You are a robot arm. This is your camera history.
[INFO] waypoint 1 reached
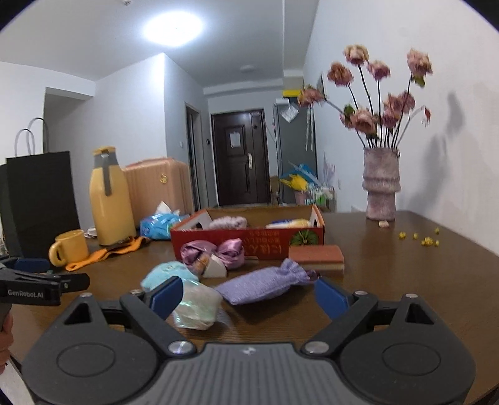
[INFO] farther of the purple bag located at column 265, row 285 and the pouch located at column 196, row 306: purple bag
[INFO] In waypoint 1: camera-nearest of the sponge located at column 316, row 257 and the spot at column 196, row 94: sponge located at column 316, row 257
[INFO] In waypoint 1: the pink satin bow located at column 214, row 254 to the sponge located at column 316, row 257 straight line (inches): 7
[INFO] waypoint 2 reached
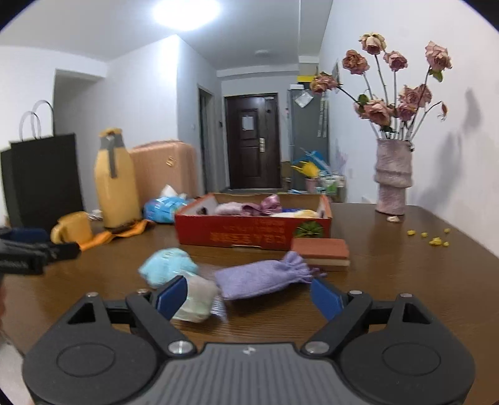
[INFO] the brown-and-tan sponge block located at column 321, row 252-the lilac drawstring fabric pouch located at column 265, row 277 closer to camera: lilac drawstring fabric pouch
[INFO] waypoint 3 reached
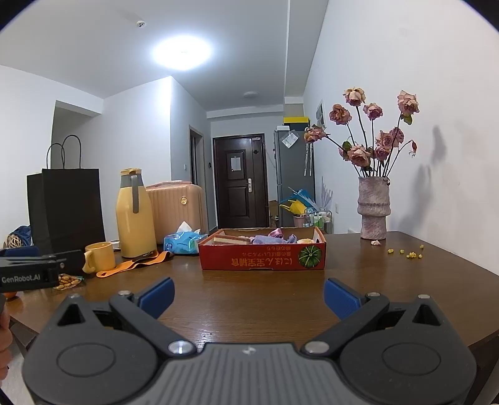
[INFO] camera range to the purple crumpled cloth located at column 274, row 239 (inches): 24
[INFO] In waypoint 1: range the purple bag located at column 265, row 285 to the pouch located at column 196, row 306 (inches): 4
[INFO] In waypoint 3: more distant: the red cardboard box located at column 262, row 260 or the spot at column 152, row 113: spot at column 152, row 113
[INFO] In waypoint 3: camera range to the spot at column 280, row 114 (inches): 185
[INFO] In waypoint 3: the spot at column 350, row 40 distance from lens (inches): 42
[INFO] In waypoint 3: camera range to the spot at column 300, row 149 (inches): 126
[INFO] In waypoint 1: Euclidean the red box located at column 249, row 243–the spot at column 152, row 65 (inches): 131
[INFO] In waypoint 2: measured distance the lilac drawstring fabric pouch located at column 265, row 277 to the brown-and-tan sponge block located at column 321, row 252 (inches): 5
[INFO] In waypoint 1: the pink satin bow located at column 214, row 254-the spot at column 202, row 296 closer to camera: spot at column 202, row 296
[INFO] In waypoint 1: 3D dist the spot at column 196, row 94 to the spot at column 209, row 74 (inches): 20
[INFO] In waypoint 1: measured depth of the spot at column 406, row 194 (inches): 32
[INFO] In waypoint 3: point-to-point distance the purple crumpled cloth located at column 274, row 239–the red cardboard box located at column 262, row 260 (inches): 3
